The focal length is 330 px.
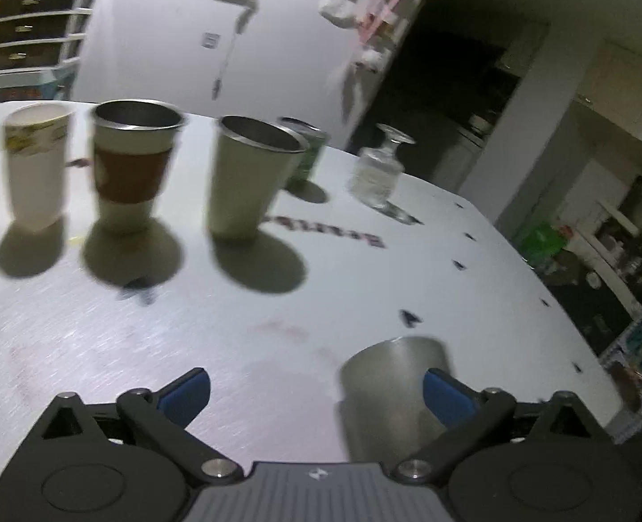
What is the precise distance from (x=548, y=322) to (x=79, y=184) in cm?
72.4

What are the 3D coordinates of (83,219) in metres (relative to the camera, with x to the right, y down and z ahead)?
(-0.215, -0.043, 0.244)

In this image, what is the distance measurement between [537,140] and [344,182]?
5.422 feet

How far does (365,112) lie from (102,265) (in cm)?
127.5

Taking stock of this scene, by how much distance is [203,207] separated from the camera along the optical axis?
33.2 centimetres

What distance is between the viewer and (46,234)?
0.693ft

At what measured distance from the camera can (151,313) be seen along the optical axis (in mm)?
205

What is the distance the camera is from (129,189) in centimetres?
22.2

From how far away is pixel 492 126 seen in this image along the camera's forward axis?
188.3 cm

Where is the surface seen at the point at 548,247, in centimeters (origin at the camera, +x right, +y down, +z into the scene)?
(144.2, -11.9, 175.3)

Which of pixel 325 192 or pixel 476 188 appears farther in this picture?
pixel 476 188

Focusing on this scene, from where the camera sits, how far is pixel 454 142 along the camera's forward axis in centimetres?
215.8

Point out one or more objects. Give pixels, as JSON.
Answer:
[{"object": "steel cup", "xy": [389, 396]}]

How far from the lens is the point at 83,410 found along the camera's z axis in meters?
0.07

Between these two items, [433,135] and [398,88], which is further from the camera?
[398,88]

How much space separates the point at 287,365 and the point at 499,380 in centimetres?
23.5

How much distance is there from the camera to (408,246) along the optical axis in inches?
17.90

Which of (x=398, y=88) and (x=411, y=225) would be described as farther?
(x=398, y=88)
